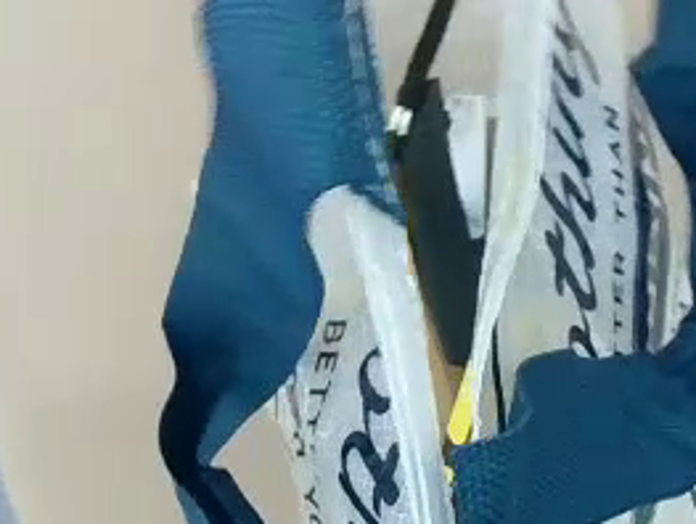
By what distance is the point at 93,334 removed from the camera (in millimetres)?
565

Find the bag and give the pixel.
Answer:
(557, 271)

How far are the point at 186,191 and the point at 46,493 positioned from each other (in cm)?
21.9

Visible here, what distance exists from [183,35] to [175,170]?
0.249 feet

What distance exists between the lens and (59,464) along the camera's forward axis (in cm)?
58.5

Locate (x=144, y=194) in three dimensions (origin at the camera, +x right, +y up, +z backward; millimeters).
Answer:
(-117, 40, -545)

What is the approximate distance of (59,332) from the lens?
57.0cm

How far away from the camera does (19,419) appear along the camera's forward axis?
58.6 cm

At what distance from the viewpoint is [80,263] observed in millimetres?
560

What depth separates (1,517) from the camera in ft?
5.468

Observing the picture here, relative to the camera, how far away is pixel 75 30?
54.0 cm

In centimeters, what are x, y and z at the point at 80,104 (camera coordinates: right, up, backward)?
(-15.7, 9.4, -54.6)

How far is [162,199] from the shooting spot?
0.543 metres
